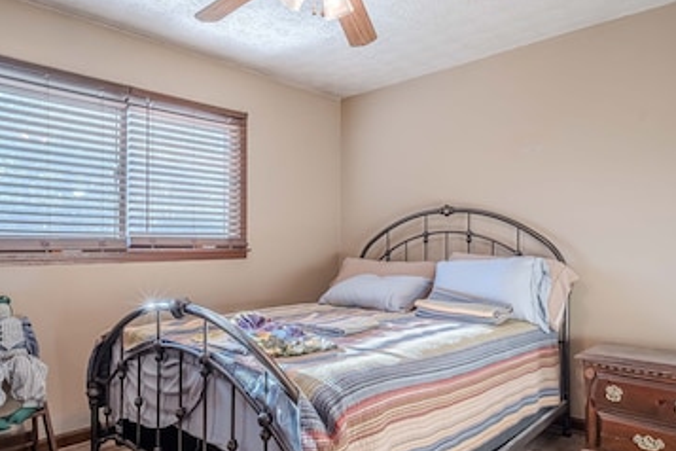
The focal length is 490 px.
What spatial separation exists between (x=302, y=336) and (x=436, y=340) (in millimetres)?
591

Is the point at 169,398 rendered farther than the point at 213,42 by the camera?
No

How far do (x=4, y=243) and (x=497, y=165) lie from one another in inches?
120

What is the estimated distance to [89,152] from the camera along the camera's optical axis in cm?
287

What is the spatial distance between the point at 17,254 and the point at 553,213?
125 inches

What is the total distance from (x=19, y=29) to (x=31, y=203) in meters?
0.95

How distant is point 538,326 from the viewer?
8.87 feet

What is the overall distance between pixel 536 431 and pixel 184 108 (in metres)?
2.91

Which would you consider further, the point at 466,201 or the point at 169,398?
the point at 466,201

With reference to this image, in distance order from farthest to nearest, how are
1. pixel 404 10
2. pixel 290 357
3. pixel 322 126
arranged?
1. pixel 322 126
2. pixel 404 10
3. pixel 290 357

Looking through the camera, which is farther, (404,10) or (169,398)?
(404,10)

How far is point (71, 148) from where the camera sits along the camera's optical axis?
9.15ft

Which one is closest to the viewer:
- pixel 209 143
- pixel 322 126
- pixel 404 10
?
pixel 404 10

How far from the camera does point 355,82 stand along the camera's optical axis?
407 centimetres

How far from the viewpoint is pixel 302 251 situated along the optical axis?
13.5ft

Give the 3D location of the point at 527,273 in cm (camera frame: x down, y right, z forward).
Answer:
(28, 108, 279)

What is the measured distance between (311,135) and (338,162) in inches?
15.0

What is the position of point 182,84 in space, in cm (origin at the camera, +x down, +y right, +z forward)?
(-96, -107, 334)

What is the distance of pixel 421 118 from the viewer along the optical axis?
3.90m

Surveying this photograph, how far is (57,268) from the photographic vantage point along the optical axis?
8.94 ft

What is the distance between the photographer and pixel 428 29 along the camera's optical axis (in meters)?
3.07

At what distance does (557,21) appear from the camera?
299 centimetres

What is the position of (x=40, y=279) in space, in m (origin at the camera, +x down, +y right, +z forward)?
(0.30, -1.65, 2.66)
